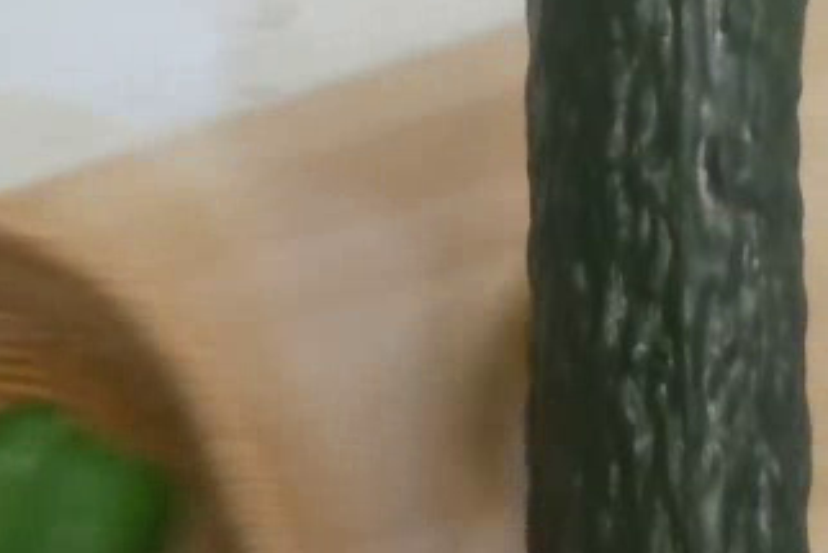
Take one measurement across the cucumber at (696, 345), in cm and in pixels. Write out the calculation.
Physical size ≈ 2.8 cm
Endpoints: (533, 345), (803, 345)
Size in the image = 803 - 533 = 270 px
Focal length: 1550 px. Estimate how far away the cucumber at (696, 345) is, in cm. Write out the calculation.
Depth = focal length × physical size / size in the image = 1550 × 2.8 / 270 = 16.1 cm
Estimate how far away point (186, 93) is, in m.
0.46
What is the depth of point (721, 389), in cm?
15.8
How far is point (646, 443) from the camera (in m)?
0.16
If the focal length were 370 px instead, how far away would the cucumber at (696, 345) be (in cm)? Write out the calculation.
Depth = focal length × physical size / size in the image = 370 × 2.8 / 270 = 3.8 cm
